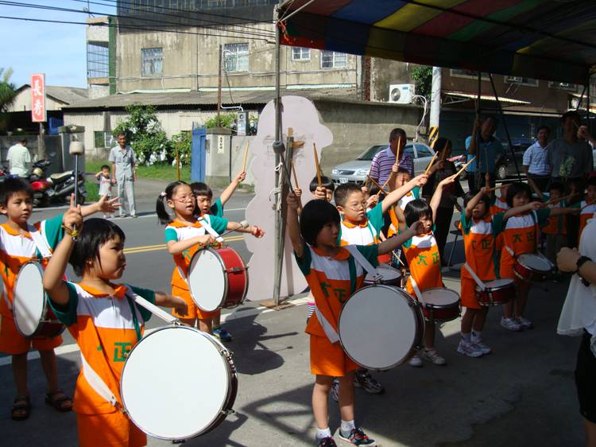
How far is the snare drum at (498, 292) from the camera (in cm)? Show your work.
Endpoints: (475, 296), (515, 288)
Physical span ≈ 31.3 cm
Span in pixels = sqrt((515 - 475)^2 + (296 - 288)^2) = 41 px
Focal length ≈ 590 px
Distance from the camera = focal length * physical span / span in pixels = 590 * 31.3 / 41 = 450.4 cm
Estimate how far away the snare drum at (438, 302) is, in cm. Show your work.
Endpoints: (420, 302), (460, 302)
Physical span ≈ 28.7 cm
Span in pixels = 460 - 420 = 40 px
Distance from the camera = focal length * physical span / span in pixels = 590 * 28.7 / 40 = 423.3 cm
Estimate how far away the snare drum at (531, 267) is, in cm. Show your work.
Endpoints: (513, 267), (555, 267)
Physical span ≈ 36.9 cm
Span in pixels = 555 - 513 = 42 px
Distance from the camera = focal length * physical span / span in pixels = 590 * 36.9 / 42 = 518.4 cm
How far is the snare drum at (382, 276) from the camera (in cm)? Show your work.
Endpoints: (365, 276), (401, 278)
Physical span ≈ 26.8 cm
Span in pixels = sqrt((401 - 365)^2 + (278 - 276)^2) = 36 px
Distance from the camera = focal length * physical span / span in pixels = 590 * 26.8 / 36 = 439.2 cm
